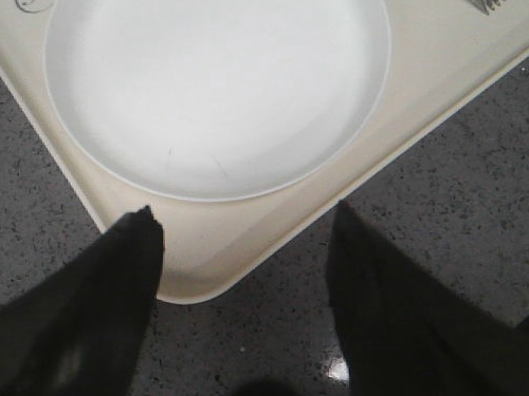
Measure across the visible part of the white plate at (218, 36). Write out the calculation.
True size ≈ 18.4 cm
Edges: (46, 51), (389, 51)
Size in the image = 389 − 46 = 343 px
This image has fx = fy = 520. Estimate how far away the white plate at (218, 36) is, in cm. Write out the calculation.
Distance = focal length × true size / size in the image = 520 × 18.4 / 343 = 27.9 cm
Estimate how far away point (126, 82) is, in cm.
29.0
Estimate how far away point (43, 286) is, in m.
0.084
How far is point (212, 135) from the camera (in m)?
0.276
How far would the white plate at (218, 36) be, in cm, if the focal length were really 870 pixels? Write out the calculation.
Distance = focal length × true size / size in the image = 870 × 18.4 / 343 = 46.7 cm
